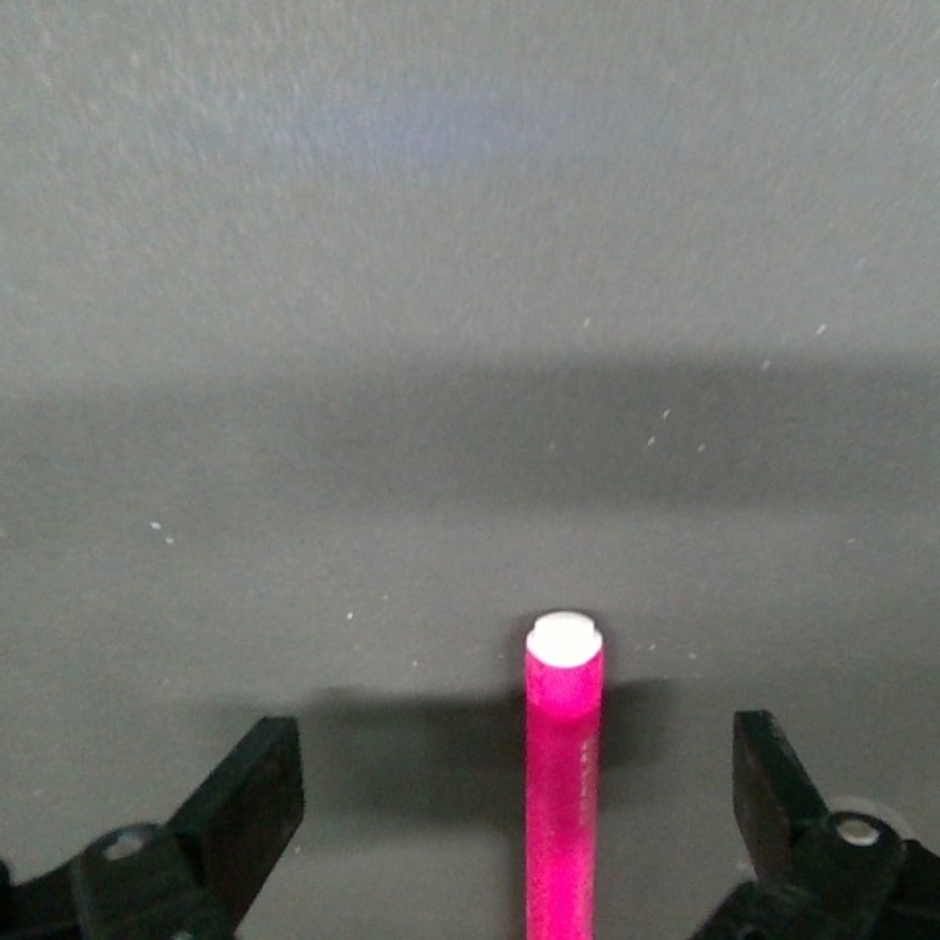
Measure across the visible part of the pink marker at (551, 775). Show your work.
Actual size ≈ 1.5 cm
Endpoints: (525, 775), (598, 775)
Apparent size = 598 − 525 = 73 px
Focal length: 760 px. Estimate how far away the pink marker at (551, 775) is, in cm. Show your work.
Depth = focal length × actual size ÷ apparent size = 760 × 1.5 ÷ 73 = 15.6 cm
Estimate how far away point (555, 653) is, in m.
0.148
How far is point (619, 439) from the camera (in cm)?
15.0
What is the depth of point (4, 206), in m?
0.130
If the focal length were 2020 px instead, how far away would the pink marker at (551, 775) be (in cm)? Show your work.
Depth = focal length × actual size ÷ apparent size = 2020 × 1.5 ÷ 73 = 41.5 cm
